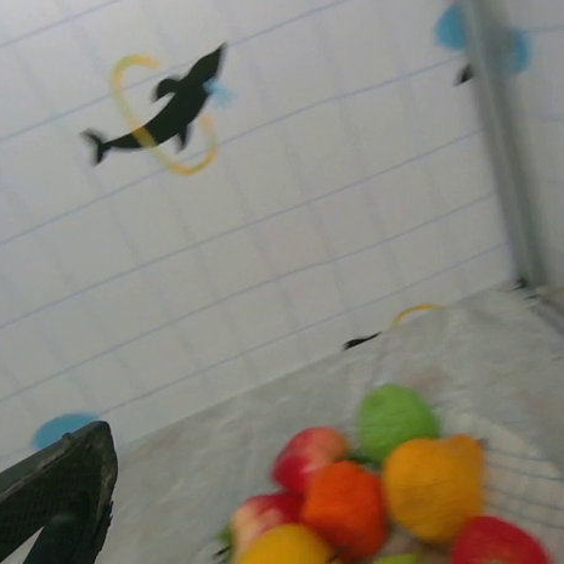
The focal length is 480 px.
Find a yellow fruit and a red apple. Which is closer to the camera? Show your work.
Yellow fruit: pixel (433, 475), depth ≈ 31.1 cm
Red apple: pixel (316, 447), depth ≈ 38.8 cm
Compare the depths: 31.1 < 38.8
Closer: yellow fruit
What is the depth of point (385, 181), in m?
0.560
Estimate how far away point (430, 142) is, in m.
0.553
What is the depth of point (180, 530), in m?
0.432
